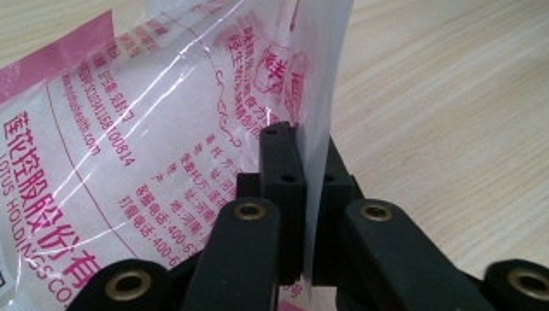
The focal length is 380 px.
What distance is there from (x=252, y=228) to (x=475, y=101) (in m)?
0.14

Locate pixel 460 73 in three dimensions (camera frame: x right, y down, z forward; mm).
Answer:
(85, -38, 173)

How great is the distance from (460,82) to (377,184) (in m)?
0.07

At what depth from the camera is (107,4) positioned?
0.18 m

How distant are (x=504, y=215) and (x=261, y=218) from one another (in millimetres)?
109

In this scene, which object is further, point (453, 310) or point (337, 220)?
point (337, 220)

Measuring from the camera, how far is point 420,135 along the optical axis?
0.503ft

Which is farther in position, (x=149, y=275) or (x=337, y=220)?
(x=337, y=220)

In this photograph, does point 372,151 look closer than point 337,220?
No

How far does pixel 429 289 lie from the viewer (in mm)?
55

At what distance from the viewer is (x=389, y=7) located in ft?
0.64

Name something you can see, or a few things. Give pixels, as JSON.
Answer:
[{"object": "packet", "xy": [73, 173]}]

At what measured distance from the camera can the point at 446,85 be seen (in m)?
0.17

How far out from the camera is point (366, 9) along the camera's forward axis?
19.1 centimetres

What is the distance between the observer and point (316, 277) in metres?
0.08

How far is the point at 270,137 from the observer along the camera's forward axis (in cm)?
10.2

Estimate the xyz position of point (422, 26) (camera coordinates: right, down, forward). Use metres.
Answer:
(0.073, -0.064, 0.188)

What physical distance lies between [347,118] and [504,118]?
0.07 meters
